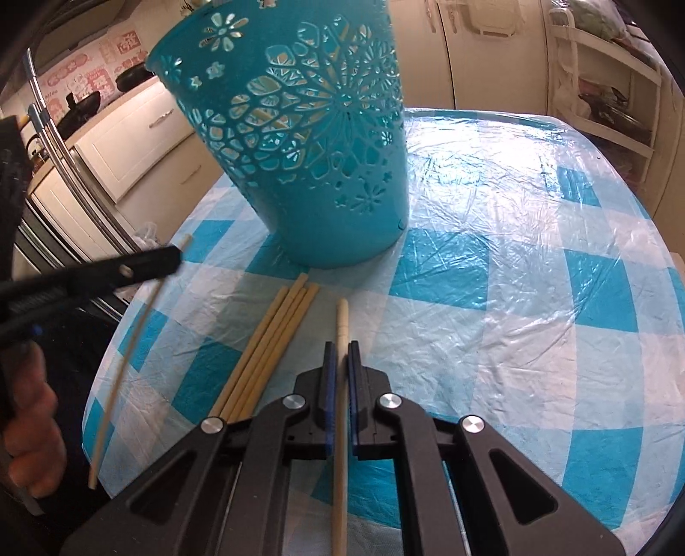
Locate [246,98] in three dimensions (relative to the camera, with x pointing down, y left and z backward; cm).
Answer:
(-6.9, 3.5, -7.4)

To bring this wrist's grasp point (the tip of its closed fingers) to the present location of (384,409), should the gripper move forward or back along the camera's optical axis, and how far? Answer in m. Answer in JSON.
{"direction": "back", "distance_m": 0.056}

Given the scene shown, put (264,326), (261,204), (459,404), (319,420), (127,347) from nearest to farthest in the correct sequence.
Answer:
(319,420), (459,404), (261,204), (264,326), (127,347)

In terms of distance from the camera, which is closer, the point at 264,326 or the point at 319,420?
the point at 319,420

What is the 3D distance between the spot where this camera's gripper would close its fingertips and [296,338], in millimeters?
32

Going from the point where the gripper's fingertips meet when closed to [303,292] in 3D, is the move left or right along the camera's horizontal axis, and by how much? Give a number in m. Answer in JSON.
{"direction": "left", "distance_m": 0.025}

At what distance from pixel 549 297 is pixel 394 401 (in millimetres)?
110

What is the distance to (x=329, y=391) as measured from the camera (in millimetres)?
84

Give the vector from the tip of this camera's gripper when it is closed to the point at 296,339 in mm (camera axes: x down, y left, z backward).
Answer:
(-7, 27, -15)

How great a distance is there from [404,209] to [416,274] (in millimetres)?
43

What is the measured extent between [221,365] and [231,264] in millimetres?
87

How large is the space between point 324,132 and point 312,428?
107 mm

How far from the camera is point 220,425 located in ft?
0.21

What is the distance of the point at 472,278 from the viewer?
0.14 meters

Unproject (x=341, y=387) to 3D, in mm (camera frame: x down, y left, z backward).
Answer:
(45, 1, -112)

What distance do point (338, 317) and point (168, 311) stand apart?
15.4cm

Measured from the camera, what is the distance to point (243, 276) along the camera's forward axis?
18.7 centimetres

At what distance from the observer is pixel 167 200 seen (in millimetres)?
937

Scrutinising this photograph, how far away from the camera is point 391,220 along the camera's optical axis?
0.495 feet

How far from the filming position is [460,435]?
0.202 ft

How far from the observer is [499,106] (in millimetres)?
653

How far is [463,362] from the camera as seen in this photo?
112 mm

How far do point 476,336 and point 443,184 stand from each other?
0.425ft

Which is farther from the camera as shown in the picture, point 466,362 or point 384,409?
point 466,362

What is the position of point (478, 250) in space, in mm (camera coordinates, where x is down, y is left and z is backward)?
(-22, -83, -146)

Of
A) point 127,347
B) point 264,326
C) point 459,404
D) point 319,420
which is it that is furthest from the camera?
point 127,347

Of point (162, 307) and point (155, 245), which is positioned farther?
point (155, 245)
